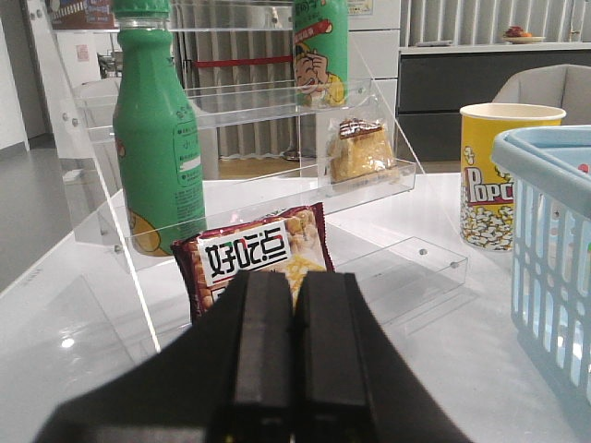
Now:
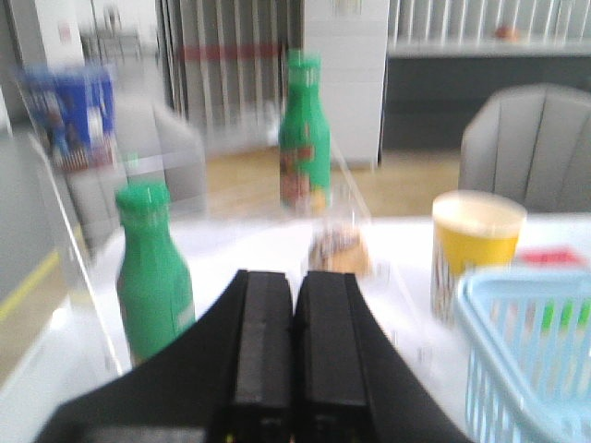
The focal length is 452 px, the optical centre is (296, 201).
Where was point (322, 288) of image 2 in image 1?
on the gripper
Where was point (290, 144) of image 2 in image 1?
[303, 15]
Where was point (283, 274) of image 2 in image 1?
on the gripper
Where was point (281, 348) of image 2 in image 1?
on the gripper
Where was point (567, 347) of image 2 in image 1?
out of view
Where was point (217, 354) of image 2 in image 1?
on the gripper
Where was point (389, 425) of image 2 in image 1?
on the gripper
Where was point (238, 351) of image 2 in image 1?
on the gripper
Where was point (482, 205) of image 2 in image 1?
[515, 106]
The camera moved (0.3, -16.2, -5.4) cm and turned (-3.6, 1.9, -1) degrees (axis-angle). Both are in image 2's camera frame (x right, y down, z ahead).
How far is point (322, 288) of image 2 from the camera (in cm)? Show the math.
Match in image 1: it moves with the camera, so can't triangulate
Depth ~ 10.4 cm
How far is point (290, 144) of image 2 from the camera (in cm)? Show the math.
Match in image 1: (303, 15)
Lens distortion: small
Corrected for the turn = (303, 15) rotated by (3.6, -1.9, 1) degrees = (292, -19)
Shift in y = -19 - 144 = -163 px
Pixels from centre = -19 - 201 = -220 px
Depth = (focal length * move down - pixels from centre * move ahead) / shift = (452 * (-16.2) - (-220) * (-5.4)) / (-163) = (-7322.4 - 1188) / (-163) = -8510.4 / (-163) = 52.2 cm
